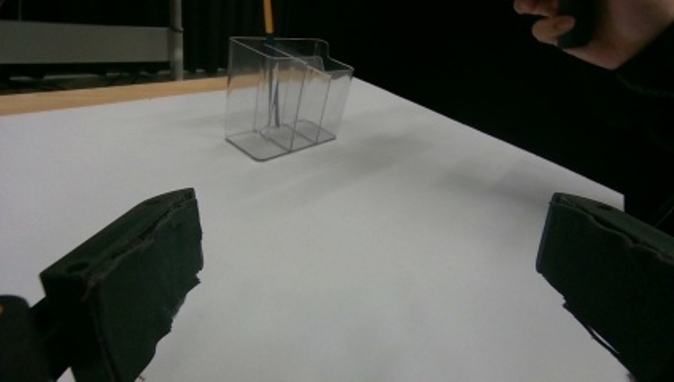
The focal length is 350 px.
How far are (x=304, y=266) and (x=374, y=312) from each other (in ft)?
0.18

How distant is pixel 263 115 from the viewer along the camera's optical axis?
0.32 metres

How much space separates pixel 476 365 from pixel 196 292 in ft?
0.56

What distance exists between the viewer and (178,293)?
80 mm

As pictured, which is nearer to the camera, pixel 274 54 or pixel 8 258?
pixel 8 258

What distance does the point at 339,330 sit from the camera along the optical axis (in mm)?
203

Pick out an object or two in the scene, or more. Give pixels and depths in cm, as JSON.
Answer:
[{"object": "organizer", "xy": [283, 96], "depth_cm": 31.8}]

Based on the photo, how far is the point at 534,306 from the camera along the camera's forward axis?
0.26 m

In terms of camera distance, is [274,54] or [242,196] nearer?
[242,196]

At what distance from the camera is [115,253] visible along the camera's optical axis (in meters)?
0.06

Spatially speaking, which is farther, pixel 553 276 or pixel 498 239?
pixel 498 239

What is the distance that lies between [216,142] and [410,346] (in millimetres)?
266

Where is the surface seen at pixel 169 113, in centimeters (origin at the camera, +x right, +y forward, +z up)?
(-18.7, 38.4, 8.7)

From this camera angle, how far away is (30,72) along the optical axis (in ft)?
5.55

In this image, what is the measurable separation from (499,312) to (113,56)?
71.13 inches

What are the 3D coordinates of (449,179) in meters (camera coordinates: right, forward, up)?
(0.131, 0.405, 0.014)

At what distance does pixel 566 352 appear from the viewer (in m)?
0.23

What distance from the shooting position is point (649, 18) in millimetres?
288
